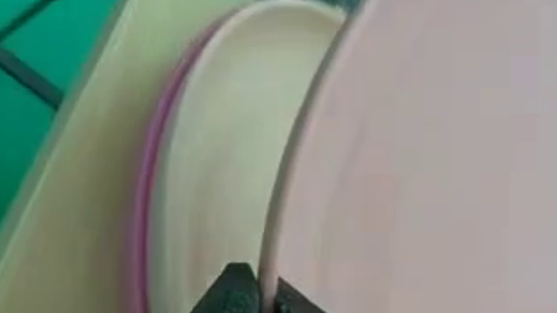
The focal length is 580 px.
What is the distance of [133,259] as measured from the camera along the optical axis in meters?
0.145

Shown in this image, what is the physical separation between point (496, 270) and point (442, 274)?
16mm

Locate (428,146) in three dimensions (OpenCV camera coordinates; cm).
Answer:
(3.2, -0.2, 13.2)

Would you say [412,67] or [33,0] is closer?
[412,67]

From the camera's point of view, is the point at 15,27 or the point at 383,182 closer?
the point at 383,182

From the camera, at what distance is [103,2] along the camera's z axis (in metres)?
0.335

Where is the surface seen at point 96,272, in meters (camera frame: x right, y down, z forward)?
(-0.044, 0.028, 0.136)

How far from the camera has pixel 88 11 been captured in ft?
1.066

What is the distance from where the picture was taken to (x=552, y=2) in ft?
0.458

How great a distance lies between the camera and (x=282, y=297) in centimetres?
9.0

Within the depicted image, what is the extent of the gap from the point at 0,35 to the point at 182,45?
0.150m

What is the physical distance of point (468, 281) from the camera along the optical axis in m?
0.145

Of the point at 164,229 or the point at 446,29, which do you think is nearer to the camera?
the point at 446,29

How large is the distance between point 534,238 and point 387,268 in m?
0.043

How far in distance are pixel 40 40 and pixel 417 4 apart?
23.5cm

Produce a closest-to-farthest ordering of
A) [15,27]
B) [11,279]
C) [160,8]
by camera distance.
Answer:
[11,279] < [160,8] < [15,27]

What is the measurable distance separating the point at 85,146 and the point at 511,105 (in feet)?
0.329

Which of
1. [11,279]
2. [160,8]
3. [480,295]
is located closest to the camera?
[11,279]

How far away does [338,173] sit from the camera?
121mm

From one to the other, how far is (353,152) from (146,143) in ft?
0.203

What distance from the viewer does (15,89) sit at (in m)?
0.279

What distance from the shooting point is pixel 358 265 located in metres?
0.128

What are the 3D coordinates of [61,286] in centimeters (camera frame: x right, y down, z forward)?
(-5.0, 3.0, 12.7)
